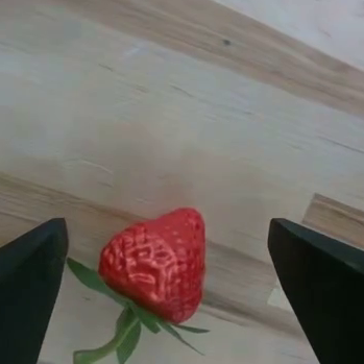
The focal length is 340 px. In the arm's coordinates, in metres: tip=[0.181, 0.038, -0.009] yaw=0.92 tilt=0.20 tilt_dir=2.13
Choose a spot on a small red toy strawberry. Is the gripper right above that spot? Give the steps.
Small red toy strawberry: pixel (156, 262)
Going straight down, the gripper lands at: (178, 233)
Offset right in the image ≈ -0.009 m
Offset up in the image ≈ 0.001 m
Image right, in the arm's axes = (cos(yaw), sin(yaw)) = (cos(0.92), sin(0.92)) = (0.606, 0.796)
Image up, in the arm's axes = (-sin(yaw), cos(yaw)) = (-0.796, 0.606)
Move = offset right × image right + offset up × image up = -0.009 × (0.606, 0.796) + 0.001 × (-0.796, 0.606) = (-0.006, -0.007) m
Target = tip + move = (0.181, 0.038) + (-0.006, -0.007) = (0.175, 0.031) m
Length of the move = √((-0.006)² + (-0.007)²) = 0.009 m
Lined up (within 0.02 m)? 0.009 < 0.02, so yes
